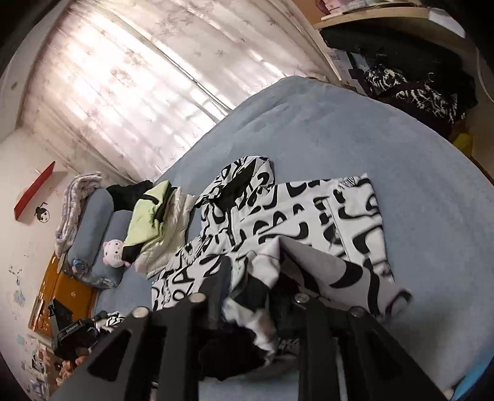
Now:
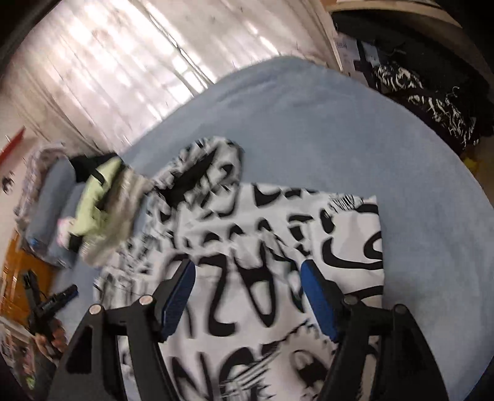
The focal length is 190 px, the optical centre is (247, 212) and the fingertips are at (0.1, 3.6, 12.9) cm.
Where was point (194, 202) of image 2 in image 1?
[242, 203]
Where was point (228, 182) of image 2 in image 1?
[266, 185]
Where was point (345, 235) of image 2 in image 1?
[352, 202]
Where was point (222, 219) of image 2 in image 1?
[268, 210]
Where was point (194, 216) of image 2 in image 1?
[244, 212]
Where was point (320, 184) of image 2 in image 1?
[331, 174]
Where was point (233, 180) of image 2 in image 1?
[269, 183]
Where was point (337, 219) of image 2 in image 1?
[345, 193]
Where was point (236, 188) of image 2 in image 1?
[273, 187]
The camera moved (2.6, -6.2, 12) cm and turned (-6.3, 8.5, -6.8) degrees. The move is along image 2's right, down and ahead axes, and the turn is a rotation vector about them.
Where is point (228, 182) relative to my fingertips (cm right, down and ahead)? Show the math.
In image 1: (266, 185)
Lens distortion: too large to triangulate
Estimated depth ≈ 34.5 cm
Right of the camera = (x - centre x) · depth / focal length = (228 - 247) · 34.5 / 190 = -3.5 cm
Down from the camera = (y - centre y) · depth / focal length = (182 - 212) · 34.5 / 190 = -5.4 cm
From the fingertips = (right, down, depth) - fingertips = (-3.5, -5.4, 34.5) - (0.1, 3.6, 12.9) = (-3.6, -9.0, 21.6) cm
Between the fingers? no
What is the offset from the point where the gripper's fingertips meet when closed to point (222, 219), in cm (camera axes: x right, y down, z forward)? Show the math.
In image 1: (268, 210)
Lens distortion: small
Corrected for the turn = (268, 210) rotated by (6.3, -8.5, 6.8) degrees = (241, 190)
Parallax in y = 190 - 219 = -29 px
Pixels from centre = 190 - 212 = -22 px
Depth = (focal length · move down - pixels from centre · move ahead) / parallax = (190 · (-6.2) - (-22) · 12) / (-29) = (-1178 - (-264)) / (-29) = -914 / (-29) = 31.5 cm
Right of the camera = (x - centre x) · depth / focal length = (222 - 247) · 31.5 / 190 = -4.1 cm
Down from the camera = (y - centre y) · depth / focal length = (219 - 212) · 31.5 / 190 = 1.2 cm
From the fingertips = (right, down, depth) - fingertips = (-4.1, 1.2, 31.5) - (0.1, 3.6, 12.9) = (-4.2, -2.4, 18.6) cm
Between the fingers? no
